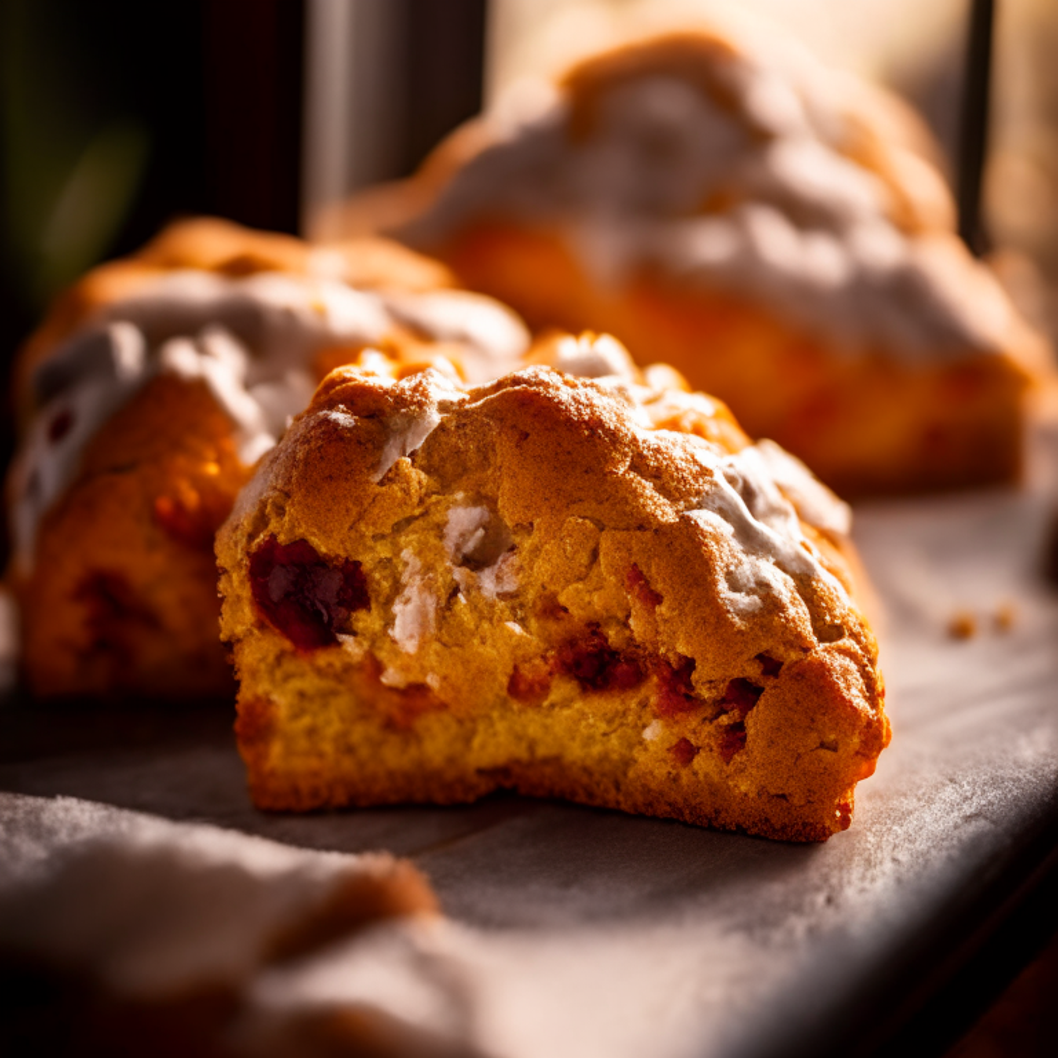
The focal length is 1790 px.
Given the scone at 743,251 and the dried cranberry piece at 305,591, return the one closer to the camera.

The dried cranberry piece is nearer the lens.

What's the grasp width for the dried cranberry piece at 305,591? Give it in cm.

That'd be about 1.3cm.

